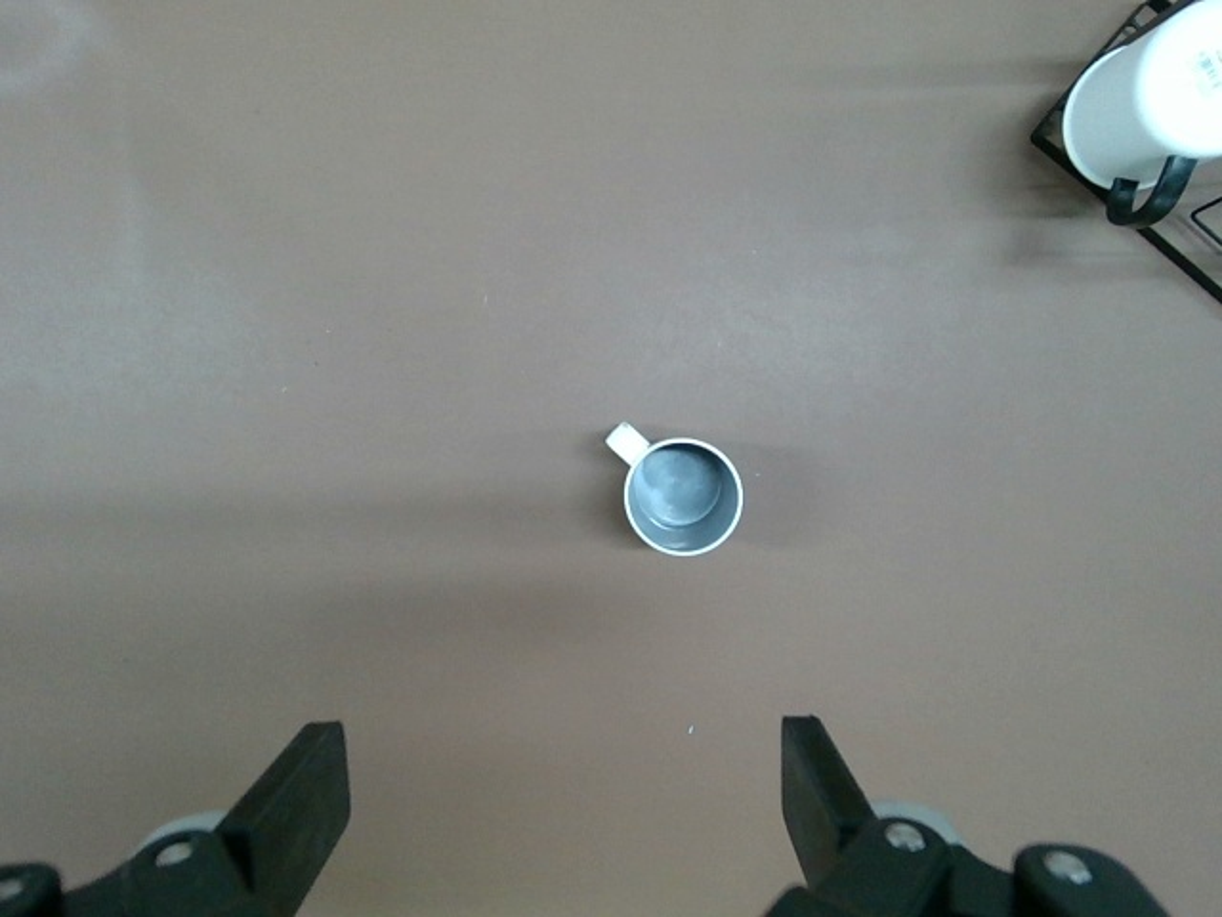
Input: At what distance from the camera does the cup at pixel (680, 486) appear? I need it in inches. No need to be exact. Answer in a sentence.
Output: The cup at pixel (680, 486) sits 23 inches from the camera.
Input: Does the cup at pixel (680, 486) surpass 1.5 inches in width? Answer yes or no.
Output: yes
